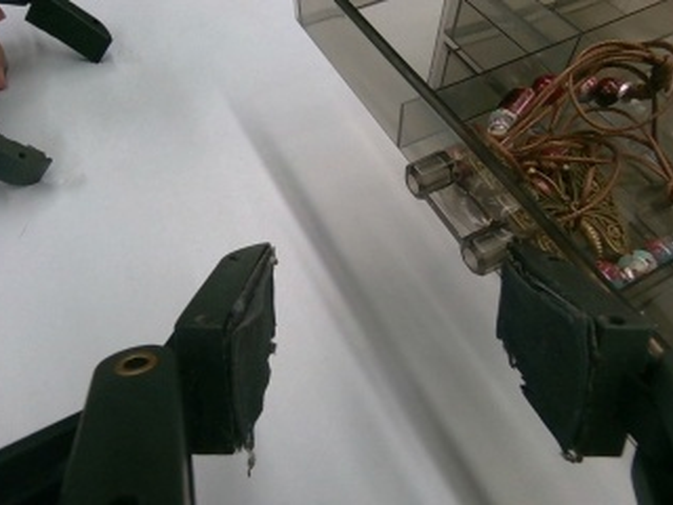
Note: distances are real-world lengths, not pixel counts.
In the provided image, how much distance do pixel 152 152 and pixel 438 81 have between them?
0.154 m

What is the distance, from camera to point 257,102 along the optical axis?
0.835ft

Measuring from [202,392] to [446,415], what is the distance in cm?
11.6

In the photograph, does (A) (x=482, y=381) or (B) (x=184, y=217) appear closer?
(A) (x=482, y=381)

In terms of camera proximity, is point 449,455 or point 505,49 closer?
point 449,455

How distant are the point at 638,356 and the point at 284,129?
207 millimetres

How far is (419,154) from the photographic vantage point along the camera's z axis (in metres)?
0.130

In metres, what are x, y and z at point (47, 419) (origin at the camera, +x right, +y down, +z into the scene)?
(-0.103, 0.060, 0.165)

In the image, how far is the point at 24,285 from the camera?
19.5 centimetres

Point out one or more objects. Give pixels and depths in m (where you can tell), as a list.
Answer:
- drawer handle (461, 215): 0.112 m
- beaded cord necklace (577, 158)

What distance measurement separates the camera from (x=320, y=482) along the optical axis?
153mm

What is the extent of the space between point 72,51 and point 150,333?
203 millimetres

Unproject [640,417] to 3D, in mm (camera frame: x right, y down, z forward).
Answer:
(45, 24, 66)

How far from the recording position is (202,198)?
0.219 meters

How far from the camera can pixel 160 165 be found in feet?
0.757

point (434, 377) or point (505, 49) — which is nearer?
point (434, 377)

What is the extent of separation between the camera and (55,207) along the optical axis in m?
0.217

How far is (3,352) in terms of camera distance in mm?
179
